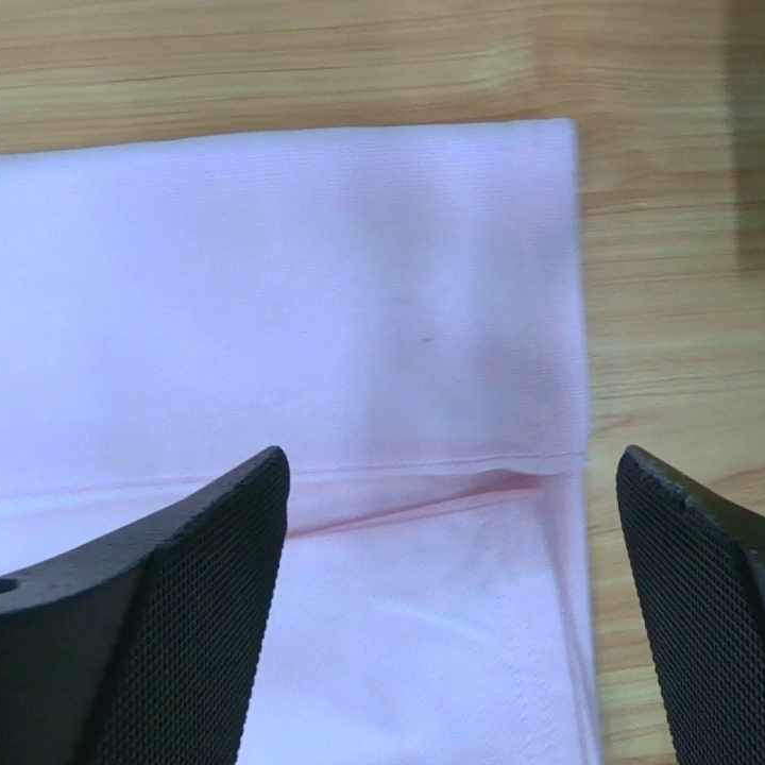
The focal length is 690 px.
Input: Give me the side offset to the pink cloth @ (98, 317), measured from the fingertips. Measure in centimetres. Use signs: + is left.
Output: 10.5
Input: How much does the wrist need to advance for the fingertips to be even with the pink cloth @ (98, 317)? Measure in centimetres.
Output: 5.9
